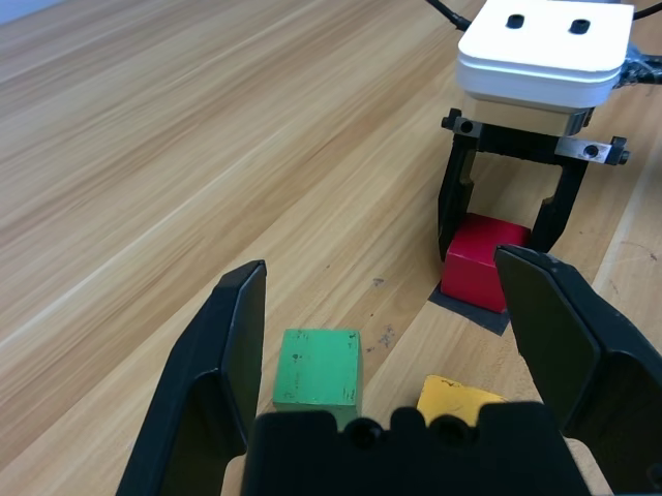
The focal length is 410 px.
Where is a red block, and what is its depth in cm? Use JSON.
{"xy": [470, 281], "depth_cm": 24.5}
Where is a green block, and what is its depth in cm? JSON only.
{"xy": [321, 366], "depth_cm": 19.5}
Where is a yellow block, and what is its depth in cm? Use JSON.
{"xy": [445, 397], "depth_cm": 18.4}
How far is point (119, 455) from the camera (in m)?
0.22
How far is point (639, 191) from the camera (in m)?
0.30
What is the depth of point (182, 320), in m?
0.27
